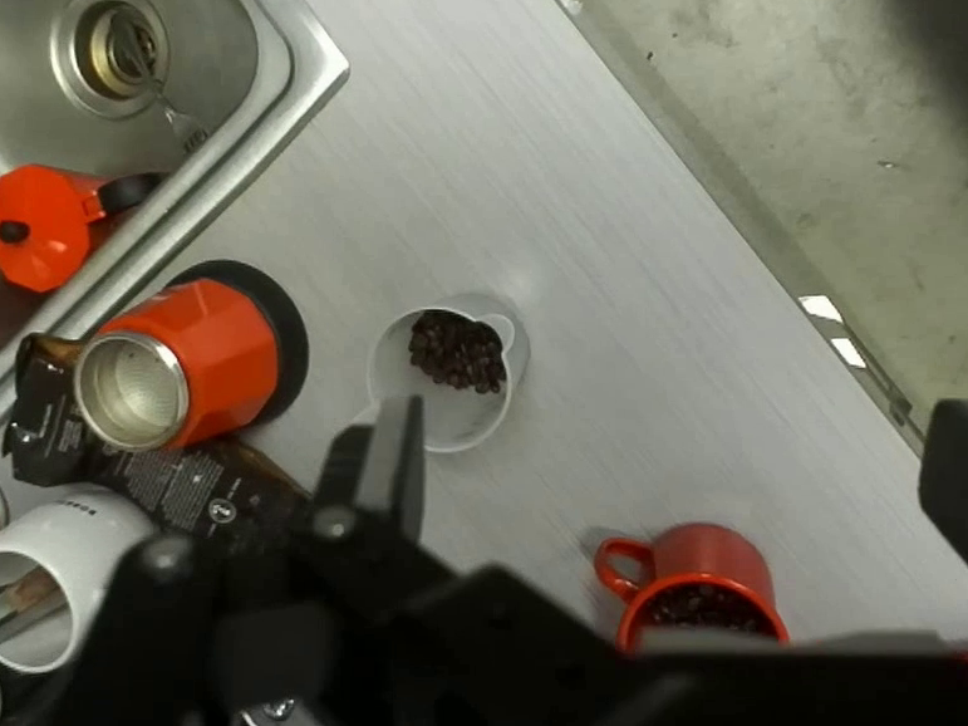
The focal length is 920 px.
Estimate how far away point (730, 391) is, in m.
0.564
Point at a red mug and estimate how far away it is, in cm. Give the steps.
Position in the image: (698, 555)
Opposite edges: (611, 590), (771, 580)
Apparent span = √((771 - 611)² + (590 - 580)²) = 160 px
Actual span ≈ 9.5 cm
Depth = focal length × actual span / apparent span = 920 × 9.5 / 160 = 54.6 cm
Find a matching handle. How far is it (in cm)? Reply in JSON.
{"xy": [630, 549], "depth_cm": 59.3}
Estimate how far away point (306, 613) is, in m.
0.111
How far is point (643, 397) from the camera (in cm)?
58.1
